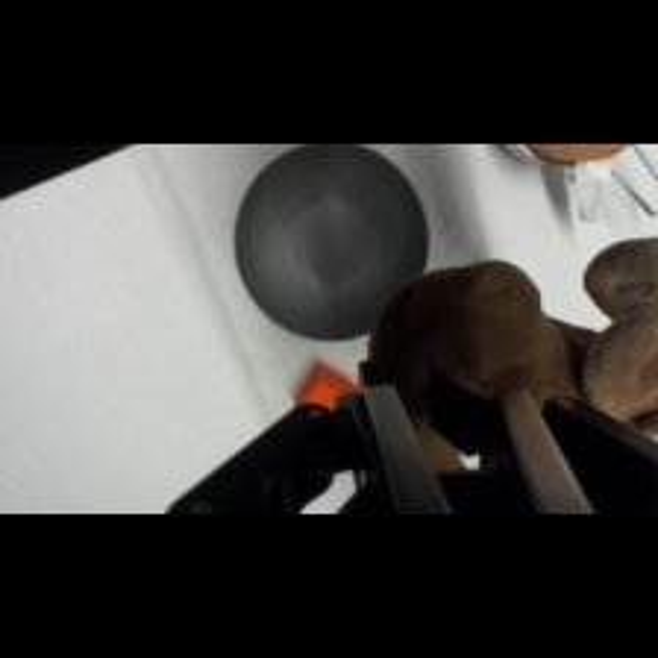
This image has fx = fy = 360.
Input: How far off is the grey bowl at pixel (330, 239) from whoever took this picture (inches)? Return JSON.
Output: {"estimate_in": 14.7}
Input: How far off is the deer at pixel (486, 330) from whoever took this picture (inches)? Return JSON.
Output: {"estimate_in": 5.4}
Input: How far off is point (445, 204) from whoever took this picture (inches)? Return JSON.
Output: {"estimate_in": 14.8}
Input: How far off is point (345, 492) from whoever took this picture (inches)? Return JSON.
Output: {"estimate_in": 17.9}
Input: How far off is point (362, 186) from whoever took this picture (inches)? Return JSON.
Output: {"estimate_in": 13.8}
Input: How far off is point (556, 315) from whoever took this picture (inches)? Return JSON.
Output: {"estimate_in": 16.1}
